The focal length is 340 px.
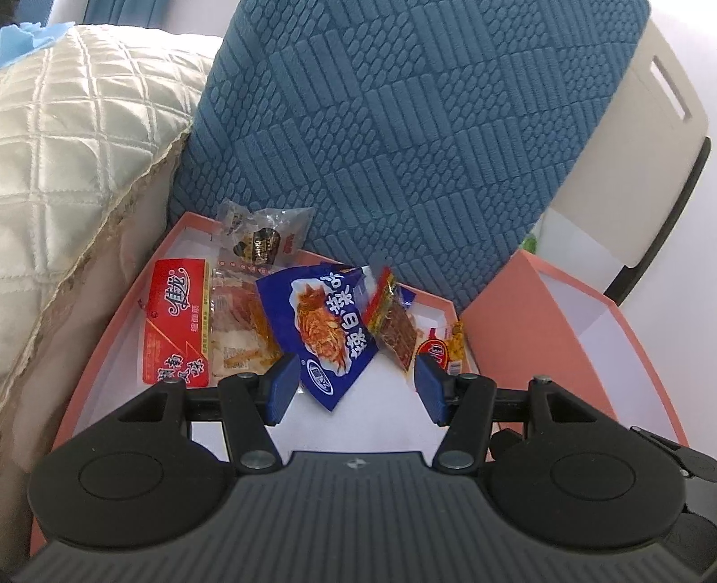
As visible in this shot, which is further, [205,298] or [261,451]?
[205,298]

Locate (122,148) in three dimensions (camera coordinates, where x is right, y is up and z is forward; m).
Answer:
(-0.160, 0.091, 0.172)

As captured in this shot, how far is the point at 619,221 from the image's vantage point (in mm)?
391

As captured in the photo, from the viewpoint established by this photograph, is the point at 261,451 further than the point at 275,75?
No

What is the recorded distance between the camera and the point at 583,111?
0.247 meters

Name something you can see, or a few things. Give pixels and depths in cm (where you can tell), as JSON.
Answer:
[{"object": "tall blue quilted fabric backrest", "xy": [417, 148], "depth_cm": 28.6}, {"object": "plain white wall", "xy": [699, 58]}, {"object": "cream diamond-stitched cushion", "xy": [76, 130]}]

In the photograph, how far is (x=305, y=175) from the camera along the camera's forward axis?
11.73 inches

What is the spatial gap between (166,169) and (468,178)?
0.275 meters

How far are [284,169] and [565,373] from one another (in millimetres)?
317

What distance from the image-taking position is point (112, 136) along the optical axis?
0.541ft

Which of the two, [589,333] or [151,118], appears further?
[589,333]

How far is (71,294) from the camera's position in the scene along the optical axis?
13.3cm

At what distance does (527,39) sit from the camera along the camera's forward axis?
8.42 inches

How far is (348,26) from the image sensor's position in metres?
0.214

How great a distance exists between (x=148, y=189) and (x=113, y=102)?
0.259 feet

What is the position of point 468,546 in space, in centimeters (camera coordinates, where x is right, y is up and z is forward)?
(1.7, -4.0, 3.7)

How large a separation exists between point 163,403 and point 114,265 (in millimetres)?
165

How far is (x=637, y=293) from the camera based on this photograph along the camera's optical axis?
1.862 feet
